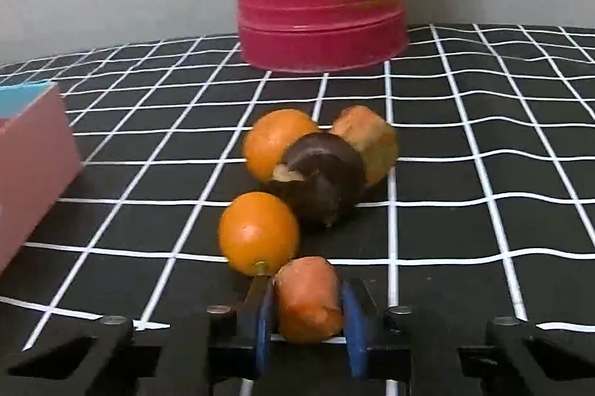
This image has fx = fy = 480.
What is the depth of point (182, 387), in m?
0.07
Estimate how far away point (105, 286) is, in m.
0.18
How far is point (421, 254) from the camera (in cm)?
18.5
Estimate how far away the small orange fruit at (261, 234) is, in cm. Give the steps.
Real size ≈ 3.1 cm
Edges: (218, 234), (299, 234)
Size in the image = 299 − 218 = 81 px
Distance from the camera = focal length × real size ÷ size in the image = 480 × 3.1 ÷ 81 = 18.4 cm
